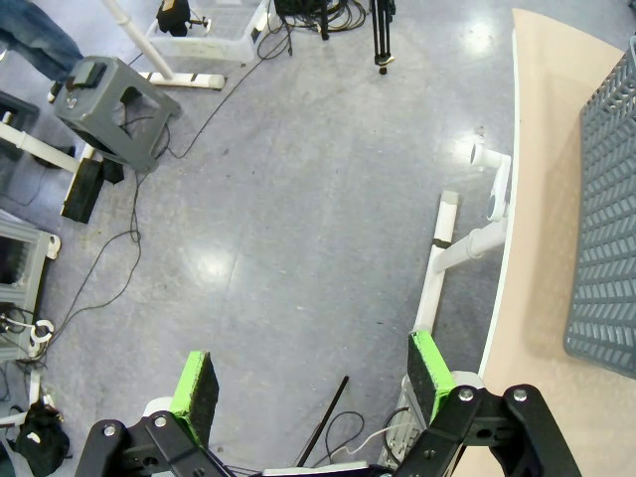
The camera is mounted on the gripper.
Q1. Is it the case that pixel column 491, row 121 is closer to the camera than pixel column 566, row 132? Return a boolean.
A1. false

Q2. Measure pixel column 30, row 216 to pixel column 566, row 132, straight line. Give it in meters. Round it.
A2. 2.1

Q3. Tell me the distance from the viewpoint to pixel column 30, row 216. Give it in meters. Round it.
A3. 1.4

Q4. How far apart are pixel column 453, row 202 and pixel column 398, row 180 in real space, point to point (meters)? Round it.
A4. 0.2

Q5. What depth does the camera see pixel column 35, row 89 at (meters)? Round it.
A5. 1.6

